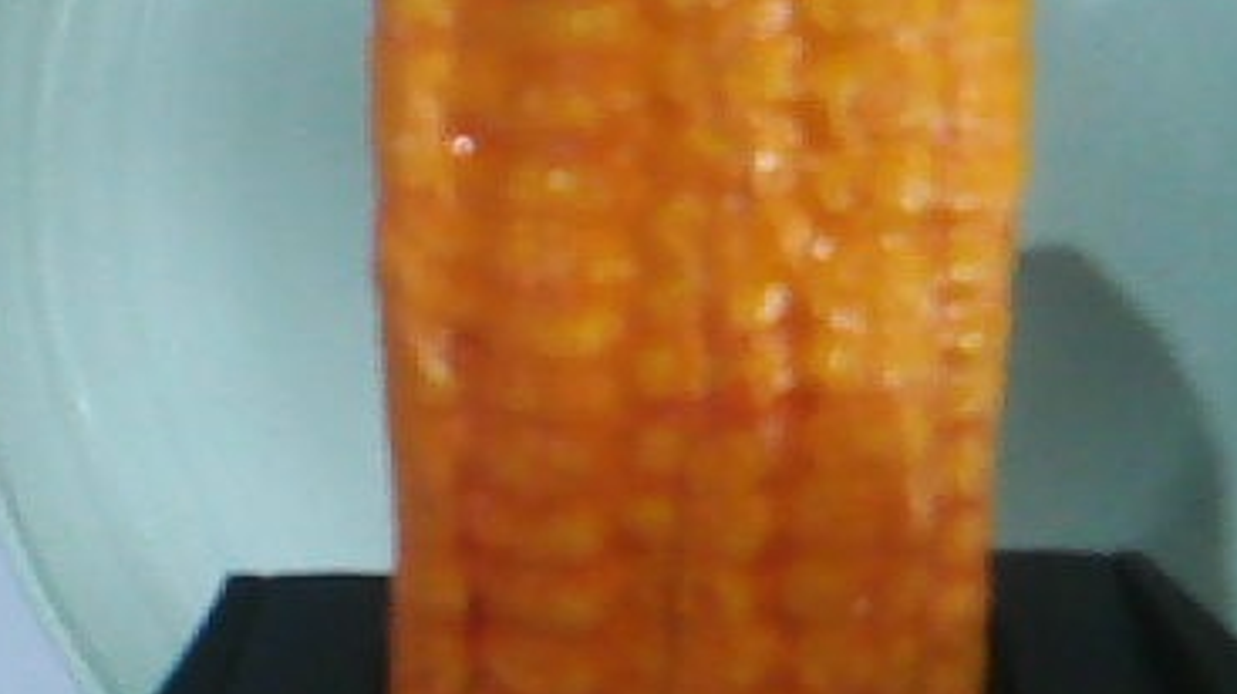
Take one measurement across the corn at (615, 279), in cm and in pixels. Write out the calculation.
Real span ≈ 3.4 cm
Endpoints: (382, 279), (1006, 279)
Span in the image = 1006 − 382 = 624 px
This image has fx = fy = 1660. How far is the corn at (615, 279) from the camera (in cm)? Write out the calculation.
Distance = focal length × real span ÷ span in the image = 1660 × 3.4 ÷ 624 = 9.0 cm
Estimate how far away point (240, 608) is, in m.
0.101
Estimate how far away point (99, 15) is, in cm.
22.3
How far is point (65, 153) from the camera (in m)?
0.225
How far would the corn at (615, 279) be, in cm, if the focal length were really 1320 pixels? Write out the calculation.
Distance = focal length × real span ÷ span in the image = 1320 × 3.4 ÷ 624 = 7.2 cm
